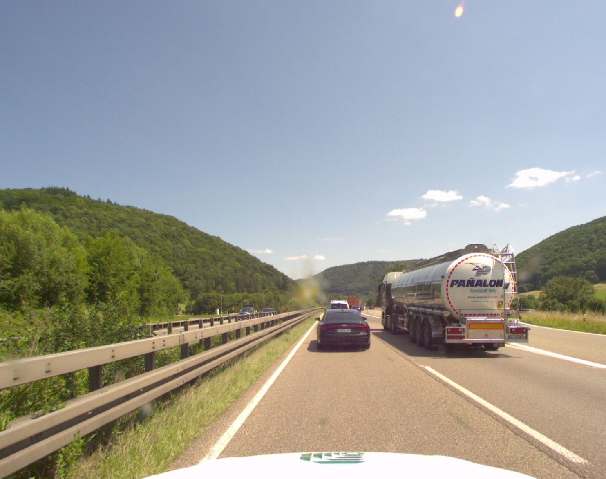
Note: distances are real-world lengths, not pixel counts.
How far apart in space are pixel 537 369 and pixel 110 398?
866cm

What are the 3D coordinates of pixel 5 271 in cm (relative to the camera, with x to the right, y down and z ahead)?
(-2499, 288, 3509)

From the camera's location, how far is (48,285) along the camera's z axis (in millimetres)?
37240

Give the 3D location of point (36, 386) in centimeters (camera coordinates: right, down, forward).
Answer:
(-227, 124, 338)

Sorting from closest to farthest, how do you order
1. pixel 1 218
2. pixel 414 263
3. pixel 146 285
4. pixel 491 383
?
pixel 491 383 < pixel 414 263 < pixel 1 218 < pixel 146 285

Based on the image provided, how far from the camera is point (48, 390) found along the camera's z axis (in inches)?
129

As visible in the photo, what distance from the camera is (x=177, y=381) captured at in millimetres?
5415

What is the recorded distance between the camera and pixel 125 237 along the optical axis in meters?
57.1

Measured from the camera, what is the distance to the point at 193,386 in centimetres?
621

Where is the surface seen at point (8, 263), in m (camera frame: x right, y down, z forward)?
(-24.13, 2.18, 34.33)

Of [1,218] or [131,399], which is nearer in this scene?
[131,399]

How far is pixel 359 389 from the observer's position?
21.9ft

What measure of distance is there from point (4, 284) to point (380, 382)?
36351 mm

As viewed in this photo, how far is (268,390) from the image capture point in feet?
22.4

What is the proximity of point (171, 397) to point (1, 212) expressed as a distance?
128ft

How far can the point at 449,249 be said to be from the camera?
554 inches

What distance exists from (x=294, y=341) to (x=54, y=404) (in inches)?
491

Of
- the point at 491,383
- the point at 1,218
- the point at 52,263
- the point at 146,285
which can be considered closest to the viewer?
the point at 491,383

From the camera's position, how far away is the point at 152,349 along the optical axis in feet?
17.6

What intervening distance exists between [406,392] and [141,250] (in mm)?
61507

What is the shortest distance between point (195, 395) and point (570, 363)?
29.3ft

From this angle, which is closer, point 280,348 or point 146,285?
point 280,348

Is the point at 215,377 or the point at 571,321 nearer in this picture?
the point at 215,377
